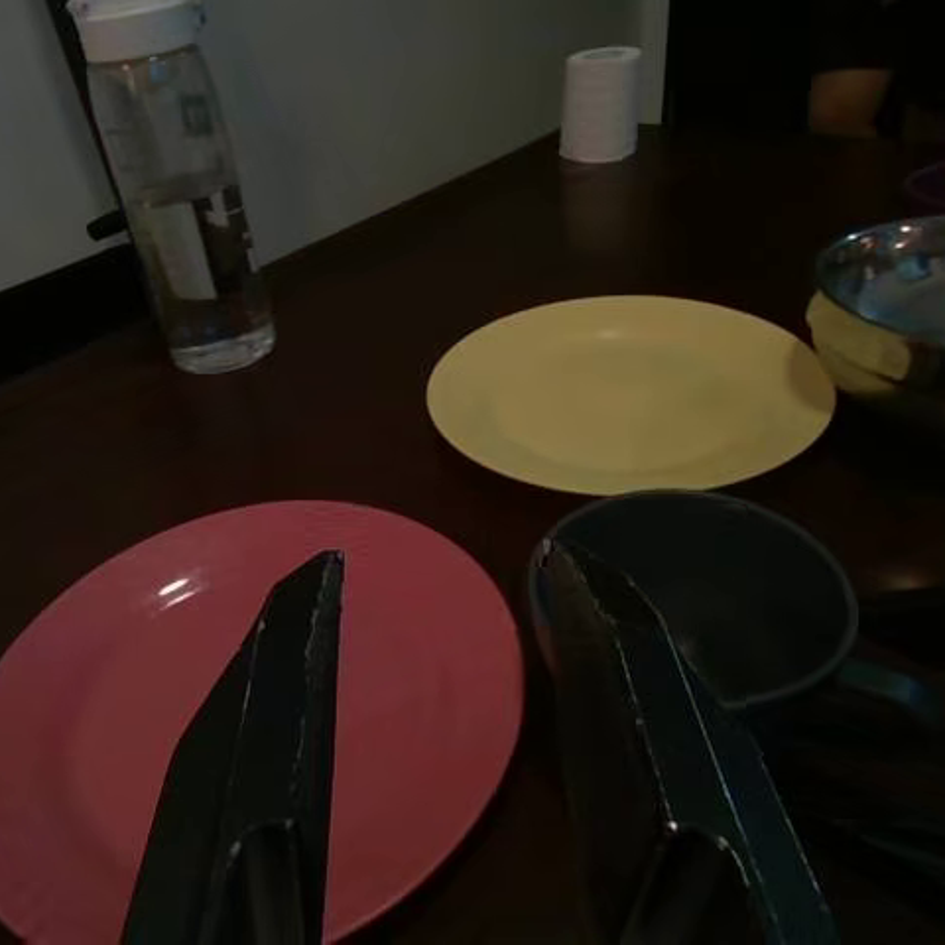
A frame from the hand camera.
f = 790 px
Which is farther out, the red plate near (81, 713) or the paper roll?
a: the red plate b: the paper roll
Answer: b
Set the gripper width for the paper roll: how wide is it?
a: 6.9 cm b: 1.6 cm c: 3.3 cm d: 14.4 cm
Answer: a
